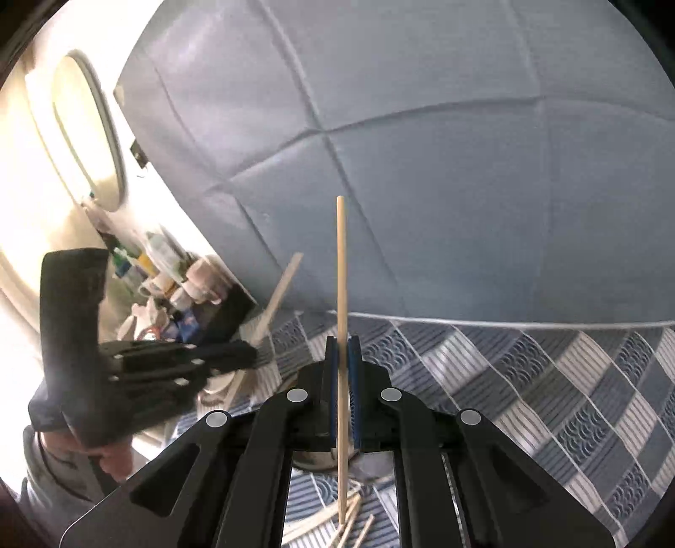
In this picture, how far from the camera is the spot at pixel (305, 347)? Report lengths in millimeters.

Approximately 470 millimeters.

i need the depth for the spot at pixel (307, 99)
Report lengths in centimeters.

Approximately 20.7 centimeters.

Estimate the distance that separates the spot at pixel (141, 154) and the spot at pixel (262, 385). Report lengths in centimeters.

Looks like 53.0 centimeters.

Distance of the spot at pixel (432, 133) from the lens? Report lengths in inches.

7.4 inches, roughly.

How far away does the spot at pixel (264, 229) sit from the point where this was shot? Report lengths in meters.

The camera is 0.392 meters from the spot at pixel (264, 229).

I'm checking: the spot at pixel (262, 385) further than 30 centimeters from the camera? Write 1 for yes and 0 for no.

1

